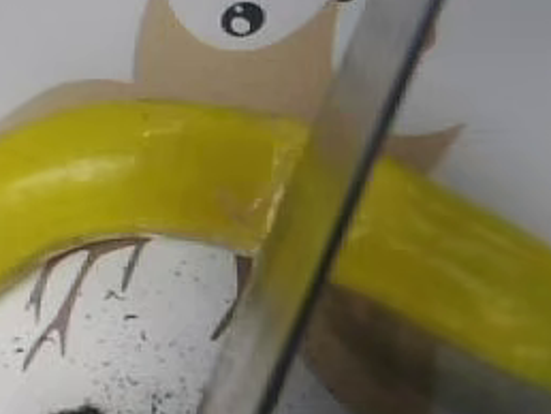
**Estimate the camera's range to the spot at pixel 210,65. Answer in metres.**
about 0.277 metres

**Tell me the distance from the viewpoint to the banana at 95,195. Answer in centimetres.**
about 24.2 centimetres

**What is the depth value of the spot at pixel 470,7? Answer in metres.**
about 0.285 metres

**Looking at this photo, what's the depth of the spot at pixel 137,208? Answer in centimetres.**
about 24.4 centimetres

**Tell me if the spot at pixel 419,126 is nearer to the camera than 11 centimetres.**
no

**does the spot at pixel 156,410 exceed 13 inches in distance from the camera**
no

